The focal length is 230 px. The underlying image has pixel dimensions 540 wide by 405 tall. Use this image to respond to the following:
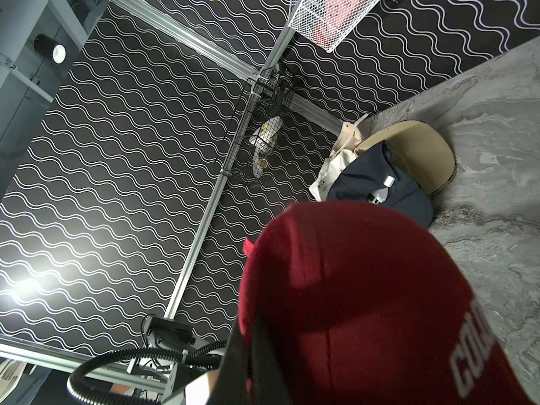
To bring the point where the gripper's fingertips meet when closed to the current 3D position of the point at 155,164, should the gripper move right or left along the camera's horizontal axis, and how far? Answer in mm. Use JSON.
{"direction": "left", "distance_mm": 377}

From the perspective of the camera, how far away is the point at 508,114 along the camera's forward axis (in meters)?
0.438

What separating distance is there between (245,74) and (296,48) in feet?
0.721

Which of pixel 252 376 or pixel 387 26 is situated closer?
pixel 252 376

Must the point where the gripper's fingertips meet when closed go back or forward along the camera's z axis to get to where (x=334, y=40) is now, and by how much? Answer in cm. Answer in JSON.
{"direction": "forward", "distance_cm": 36.6}

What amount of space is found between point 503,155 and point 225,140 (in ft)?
2.292

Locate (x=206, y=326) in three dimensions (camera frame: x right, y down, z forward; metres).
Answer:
(-0.222, 0.401, 0.777)

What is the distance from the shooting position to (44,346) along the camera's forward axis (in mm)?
612

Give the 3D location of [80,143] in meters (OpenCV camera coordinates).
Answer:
(-0.588, -0.172, 0.652)

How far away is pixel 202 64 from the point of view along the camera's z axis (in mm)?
794

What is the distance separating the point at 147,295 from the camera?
712mm

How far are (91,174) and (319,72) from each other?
2.600ft

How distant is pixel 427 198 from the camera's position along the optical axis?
46.6 centimetres

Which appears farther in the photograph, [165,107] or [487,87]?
[165,107]

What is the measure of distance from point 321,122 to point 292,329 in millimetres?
934

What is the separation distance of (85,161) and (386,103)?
0.978m

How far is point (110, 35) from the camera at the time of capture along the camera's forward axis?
0.689 meters

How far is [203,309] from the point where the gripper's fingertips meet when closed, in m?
0.773

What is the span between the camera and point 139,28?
0.722m

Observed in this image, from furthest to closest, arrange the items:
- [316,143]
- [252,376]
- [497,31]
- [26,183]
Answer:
[316,143] > [26,183] > [497,31] > [252,376]

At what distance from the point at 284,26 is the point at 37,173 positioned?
821 millimetres

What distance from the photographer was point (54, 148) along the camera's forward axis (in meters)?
0.627

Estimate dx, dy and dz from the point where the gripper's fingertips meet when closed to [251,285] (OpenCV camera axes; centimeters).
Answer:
(0.0, -1.8, -0.6)

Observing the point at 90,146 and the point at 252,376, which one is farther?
the point at 90,146

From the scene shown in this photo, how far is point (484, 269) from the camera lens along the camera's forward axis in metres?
0.387

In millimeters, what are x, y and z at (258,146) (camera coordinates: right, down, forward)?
(-40, -163, 697)

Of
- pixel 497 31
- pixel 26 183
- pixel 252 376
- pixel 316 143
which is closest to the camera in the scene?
pixel 252 376
